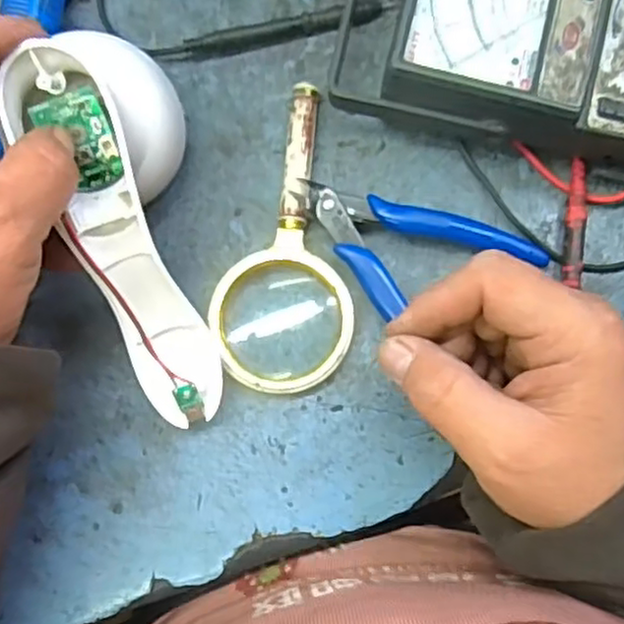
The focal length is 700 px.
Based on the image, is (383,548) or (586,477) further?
(383,548)

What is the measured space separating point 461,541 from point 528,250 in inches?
5.84

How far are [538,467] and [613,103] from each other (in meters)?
0.17

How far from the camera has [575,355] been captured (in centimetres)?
24.0

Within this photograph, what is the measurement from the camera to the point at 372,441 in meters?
0.33

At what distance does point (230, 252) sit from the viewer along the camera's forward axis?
0.36m

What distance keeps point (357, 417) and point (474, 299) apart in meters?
0.11

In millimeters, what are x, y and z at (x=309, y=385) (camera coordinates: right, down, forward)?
(-1, 36, 334)

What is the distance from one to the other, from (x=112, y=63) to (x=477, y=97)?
0.505 feet

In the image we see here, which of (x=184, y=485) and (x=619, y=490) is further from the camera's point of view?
(x=184, y=485)

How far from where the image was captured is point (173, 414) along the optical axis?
323 mm

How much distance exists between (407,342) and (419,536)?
132 millimetres

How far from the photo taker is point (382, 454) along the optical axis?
0.33 meters

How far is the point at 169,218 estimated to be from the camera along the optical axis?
1.188 ft

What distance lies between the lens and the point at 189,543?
1.076 ft

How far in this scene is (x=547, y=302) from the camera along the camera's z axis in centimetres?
24.4

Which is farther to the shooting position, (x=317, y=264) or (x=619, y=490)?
(x=317, y=264)

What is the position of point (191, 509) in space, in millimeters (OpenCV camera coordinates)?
(-57, 95, 331)

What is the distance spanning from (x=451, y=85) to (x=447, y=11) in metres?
0.04

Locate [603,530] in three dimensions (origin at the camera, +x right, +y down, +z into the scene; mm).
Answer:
(108, 81, 246)

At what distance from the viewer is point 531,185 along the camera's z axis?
14.00 inches
